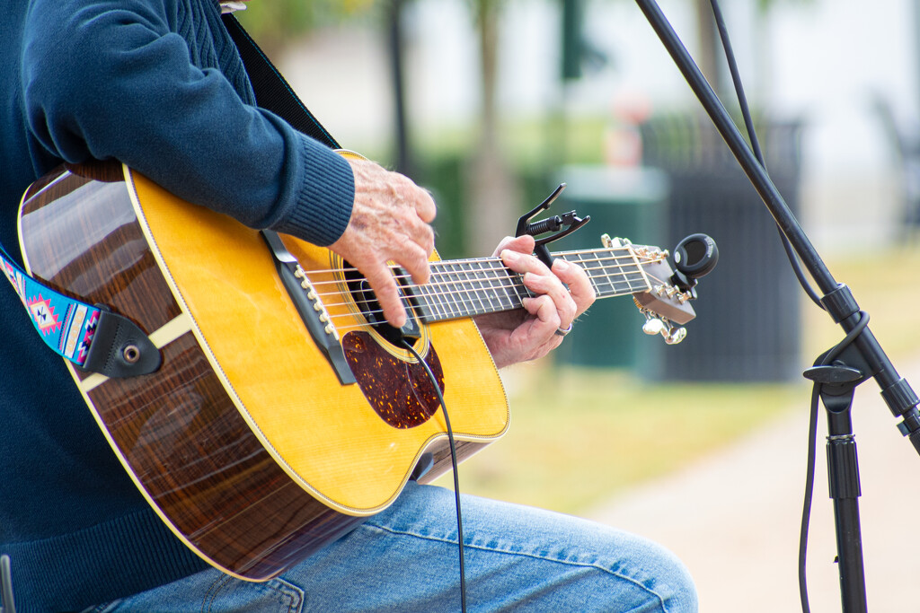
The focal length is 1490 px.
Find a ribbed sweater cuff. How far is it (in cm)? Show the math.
Position in the image: (320, 196)
Opposite edges: (314, 243), (328, 148)
Apparent size = √((328 − 314)² + (243 − 148)²) = 96 px
Actual size ≈ 8.9 cm
Distance from the camera = focal length × actual size / apparent size = 1490 × 8.9 / 96 = 138.1 cm
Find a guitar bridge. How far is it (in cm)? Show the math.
Position in the image: (309, 307)
Opposite edges: (267, 230), (349, 382)
Apparent size = √((349 − 267)² + (382 − 230)²) = 173 px
Actual size ≈ 16.4 cm
Distance from the camera = focal length × actual size / apparent size = 1490 × 16.4 / 173 = 141.2 cm
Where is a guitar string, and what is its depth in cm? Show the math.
Position in the image: (456, 305)
Opposite edges: (327, 305), (663, 280)
Apparent size = √((663 − 327)² + (305 − 280)²) = 337 px
Actual size ≈ 36.7 cm
Distance from the camera = focal length × actual size / apparent size = 1490 × 36.7 / 337 = 162.3 cm
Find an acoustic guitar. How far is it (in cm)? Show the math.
Position in the image: (281, 362)
Opposite edges: (29, 270), (673, 339)
Apparent size = √((673 − 29)² + (339 − 270)²) = 648 px
Actual size ≈ 57.6 cm
Distance from the camera = focal length × actual size / apparent size = 1490 × 57.6 / 648 = 132.4 cm
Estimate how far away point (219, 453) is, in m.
1.282
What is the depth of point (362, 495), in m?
1.347
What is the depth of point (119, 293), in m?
1.294
